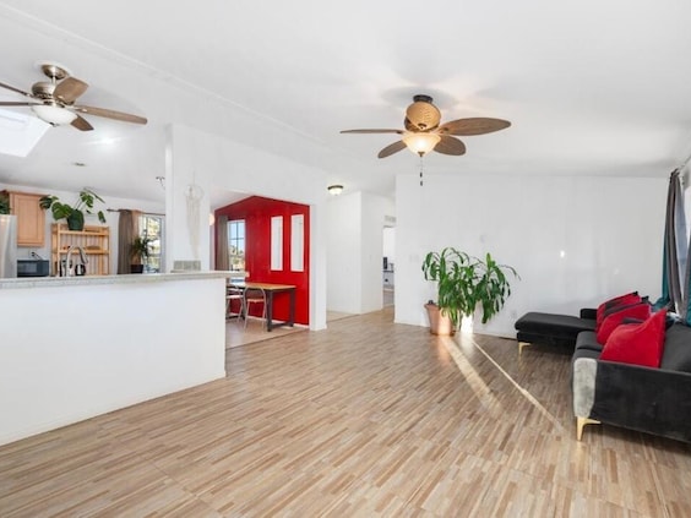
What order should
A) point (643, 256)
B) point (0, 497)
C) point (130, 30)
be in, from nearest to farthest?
point (0, 497) < point (130, 30) < point (643, 256)

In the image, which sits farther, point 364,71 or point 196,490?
point 364,71

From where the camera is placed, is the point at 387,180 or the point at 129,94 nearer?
the point at 129,94

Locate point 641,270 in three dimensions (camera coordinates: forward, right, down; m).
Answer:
(5.04, 4.36, 0.16)

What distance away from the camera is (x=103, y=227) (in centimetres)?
731

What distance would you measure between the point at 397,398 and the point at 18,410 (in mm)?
2822

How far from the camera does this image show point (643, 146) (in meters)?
3.70

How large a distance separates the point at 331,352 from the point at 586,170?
4425 mm

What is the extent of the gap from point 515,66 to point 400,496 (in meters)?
2.78

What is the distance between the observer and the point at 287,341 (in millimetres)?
5354

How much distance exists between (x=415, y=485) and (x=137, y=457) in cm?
175

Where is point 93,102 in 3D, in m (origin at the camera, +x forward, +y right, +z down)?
(3.56, -2.42, -1.52)

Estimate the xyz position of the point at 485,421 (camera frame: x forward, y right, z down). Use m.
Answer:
(2.78, 1.12, 1.29)

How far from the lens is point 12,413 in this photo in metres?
2.54

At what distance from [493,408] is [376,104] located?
288 centimetres

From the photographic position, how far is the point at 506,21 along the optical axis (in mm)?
1935

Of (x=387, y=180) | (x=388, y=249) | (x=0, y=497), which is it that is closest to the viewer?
(x=0, y=497)

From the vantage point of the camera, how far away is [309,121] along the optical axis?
382cm

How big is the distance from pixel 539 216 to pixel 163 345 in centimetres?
553

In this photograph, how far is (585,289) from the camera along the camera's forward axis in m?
5.33

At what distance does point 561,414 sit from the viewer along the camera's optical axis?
114 inches

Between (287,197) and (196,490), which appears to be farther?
(287,197)

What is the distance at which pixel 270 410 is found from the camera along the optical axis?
2.99 meters
